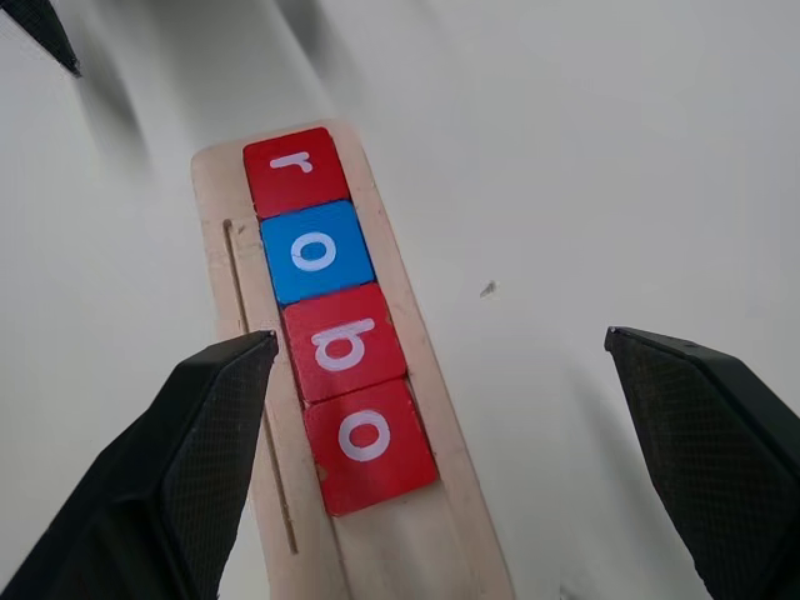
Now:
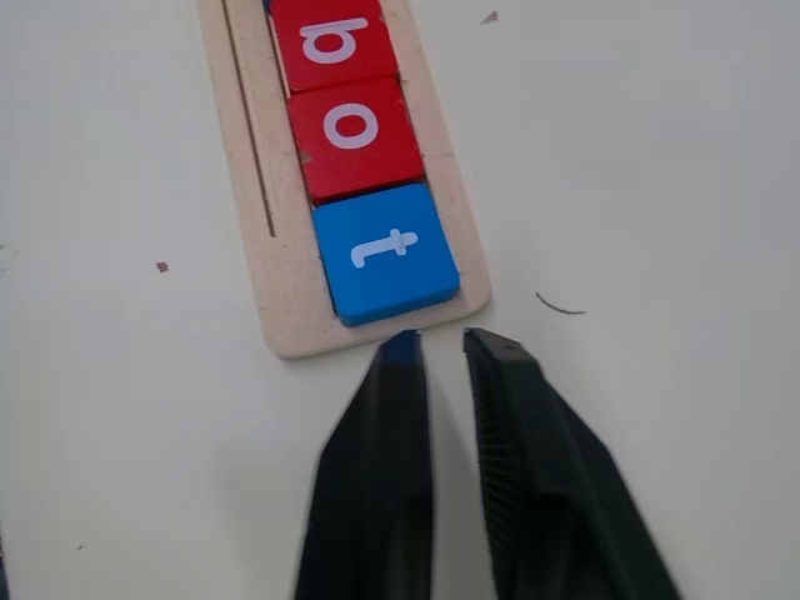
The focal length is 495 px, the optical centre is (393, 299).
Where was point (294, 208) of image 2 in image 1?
[313, 518]
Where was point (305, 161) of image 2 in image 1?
[323, 478]
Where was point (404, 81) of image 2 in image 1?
[412, 375]
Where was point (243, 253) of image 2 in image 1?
[264, 565]
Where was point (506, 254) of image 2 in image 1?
[526, 546]
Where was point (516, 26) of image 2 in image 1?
[516, 300]
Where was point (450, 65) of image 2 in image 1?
[456, 345]
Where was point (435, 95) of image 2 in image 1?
[443, 383]
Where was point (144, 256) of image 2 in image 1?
hidden
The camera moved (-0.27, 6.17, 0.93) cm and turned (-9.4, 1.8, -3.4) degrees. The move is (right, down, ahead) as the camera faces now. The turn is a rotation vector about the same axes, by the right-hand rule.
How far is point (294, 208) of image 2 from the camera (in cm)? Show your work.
Same point in image 1: (313, 518)
Lens distortion: small
Without the rotation = (313, 518) rotated by (9.4, -1.8, 3.4) degrees = (292, 422)
Shift in y = 422 - 208 = 214 px
Pixels from centre = 422 - 299 = 123 px
Depth = (focal length * move down - pixels from centre * move ahead) / shift = (495 * 6.17 - 123 * 0.93) / 214 = (3054.15 - 114.39) / 214 = 2939.76 / 214 = 13.7 cm
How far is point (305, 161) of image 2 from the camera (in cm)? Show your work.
Same point in image 1: (323, 478)
Lens distortion: small
Without the rotation = (323, 478) rotated by (9.4, -1.8, 3.4) degrees = (303, 387)
Shift in y = 387 - 161 = 226 px
Pixels from centre = 387 - 299 = 88 px
Depth = (focal length * move down - pixels from centre * move ahead) / shift = (495 * 6.17 - 88 * 0.93) / 226 = (3054.15 - 81.84) / 226 = 2972.31 / 226 = 13.2 cm
